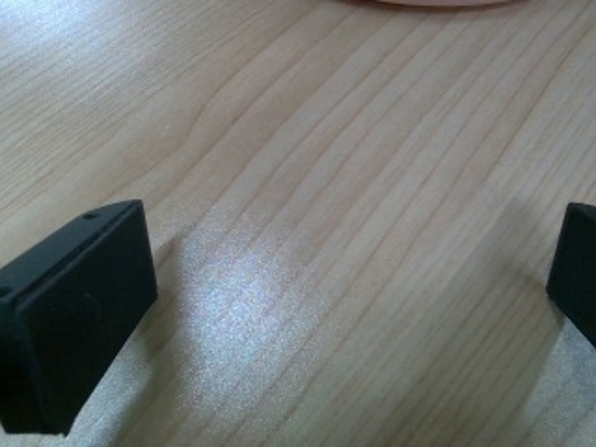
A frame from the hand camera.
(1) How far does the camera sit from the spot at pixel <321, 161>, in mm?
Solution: The spot at pixel <321, 161> lies at roughly 114 millimeters from the camera.
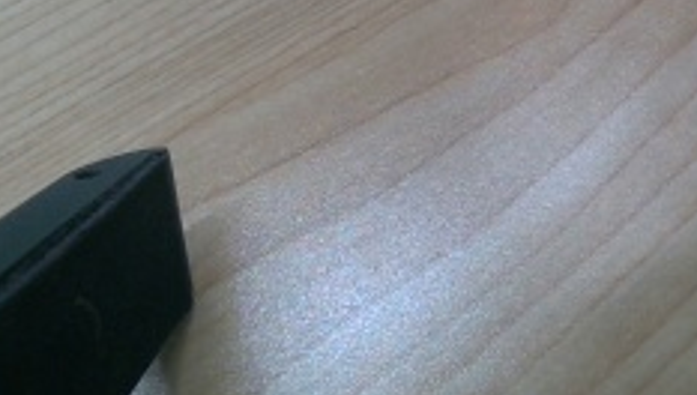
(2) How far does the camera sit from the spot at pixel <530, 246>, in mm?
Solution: The spot at pixel <530, 246> lies at roughly 99 millimeters from the camera.
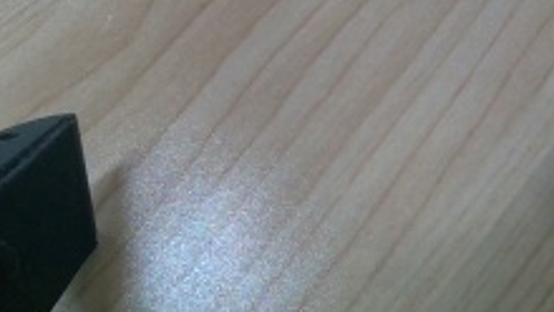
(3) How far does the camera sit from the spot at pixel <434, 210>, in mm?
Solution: The spot at pixel <434, 210> lies at roughly 100 millimeters from the camera.
